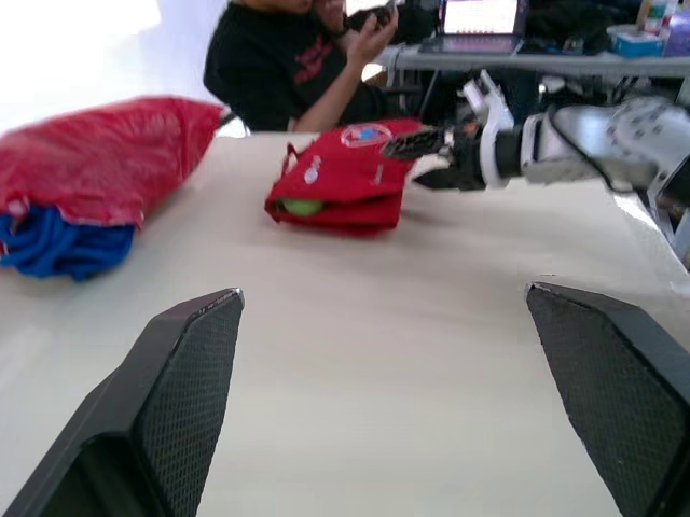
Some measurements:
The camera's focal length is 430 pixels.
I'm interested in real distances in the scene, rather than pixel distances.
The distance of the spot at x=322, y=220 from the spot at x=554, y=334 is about 387 mm.
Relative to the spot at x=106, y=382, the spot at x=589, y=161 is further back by 263 mm.
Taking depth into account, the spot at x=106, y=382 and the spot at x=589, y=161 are 361 mm apart.
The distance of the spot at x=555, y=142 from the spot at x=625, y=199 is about 209 mm.
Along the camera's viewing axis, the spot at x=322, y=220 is 467 mm out.
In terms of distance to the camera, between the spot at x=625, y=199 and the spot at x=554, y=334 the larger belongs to the spot at x=625, y=199.
